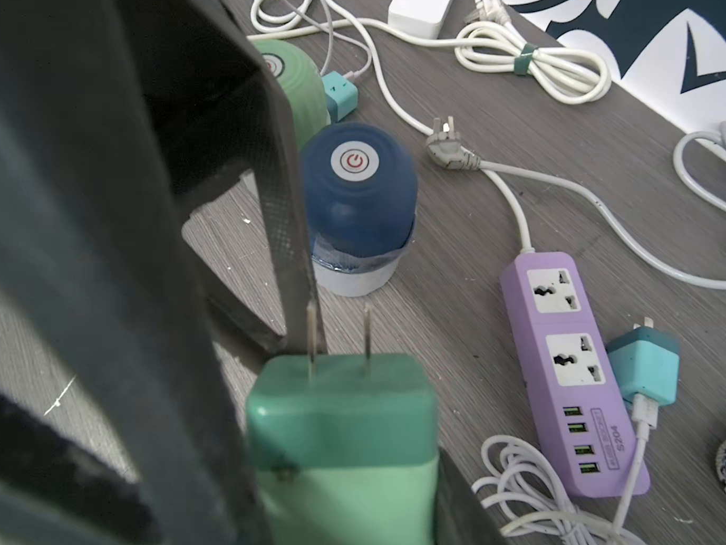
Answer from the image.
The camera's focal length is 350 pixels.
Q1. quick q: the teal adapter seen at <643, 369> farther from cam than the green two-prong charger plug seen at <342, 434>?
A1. Yes

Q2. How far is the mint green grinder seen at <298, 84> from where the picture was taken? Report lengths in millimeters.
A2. I'd estimate 248 mm.

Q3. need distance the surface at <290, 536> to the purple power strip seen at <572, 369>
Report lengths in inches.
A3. It's about 9.4 in.

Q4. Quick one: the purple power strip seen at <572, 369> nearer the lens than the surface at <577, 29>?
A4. Yes

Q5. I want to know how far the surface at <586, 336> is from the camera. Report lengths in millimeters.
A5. Roughly 260 mm.

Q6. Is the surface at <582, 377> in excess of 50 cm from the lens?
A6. No

